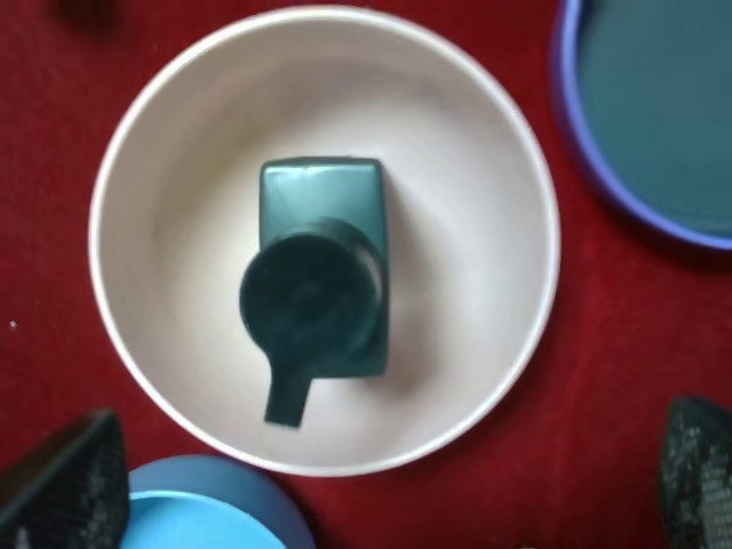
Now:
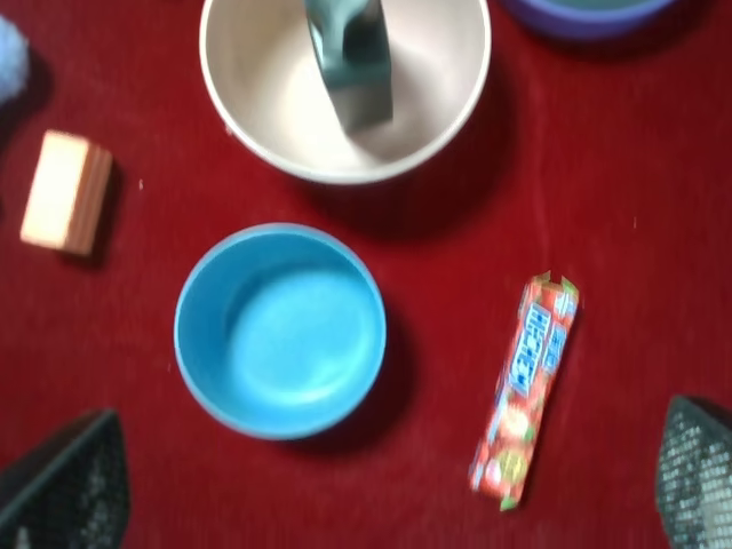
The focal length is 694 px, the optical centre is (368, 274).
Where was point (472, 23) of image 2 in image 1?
[534, 257]
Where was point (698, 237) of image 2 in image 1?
out of view
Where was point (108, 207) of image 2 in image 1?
out of view
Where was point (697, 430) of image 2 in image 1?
on the gripper
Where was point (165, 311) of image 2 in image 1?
hidden
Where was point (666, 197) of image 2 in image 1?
out of view
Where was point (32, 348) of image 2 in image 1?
out of view
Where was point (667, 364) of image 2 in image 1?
out of view
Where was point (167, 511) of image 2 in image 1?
out of view
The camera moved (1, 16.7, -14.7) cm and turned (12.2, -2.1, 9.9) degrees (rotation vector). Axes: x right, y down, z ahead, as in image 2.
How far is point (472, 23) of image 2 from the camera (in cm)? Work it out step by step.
Match in image 1: (534, 257)
Lens distortion: small
Without the rotation = (534, 257) rotated by (-12.2, 2.1, -9.9) degrees = (571, 375)
Shift in y = 375 - 23 = 352 px
Pixels from centre = 375 - 274 = 101 px
Depth = (focal length · move down - pixels from centre · move ahead) / shift = (694 · 16.7 - 101 · (-14.7)) / 352 = (11589.8 - (-1484.7)) / 352 = 13074.5 / 352 = 37.1 cm
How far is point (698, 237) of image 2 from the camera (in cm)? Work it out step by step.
Match in image 1: out of view, so can't triangulate
Depth by eye ≈ 42.2 cm
